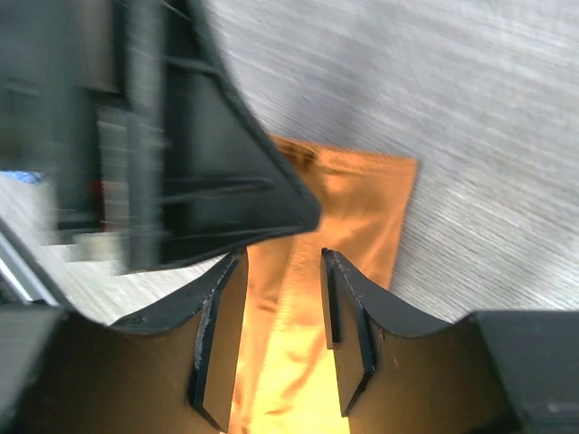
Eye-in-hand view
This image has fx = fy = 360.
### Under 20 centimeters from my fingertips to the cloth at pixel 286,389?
yep

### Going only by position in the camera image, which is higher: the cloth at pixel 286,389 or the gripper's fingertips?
the gripper's fingertips

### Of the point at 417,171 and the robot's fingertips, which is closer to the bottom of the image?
the robot's fingertips

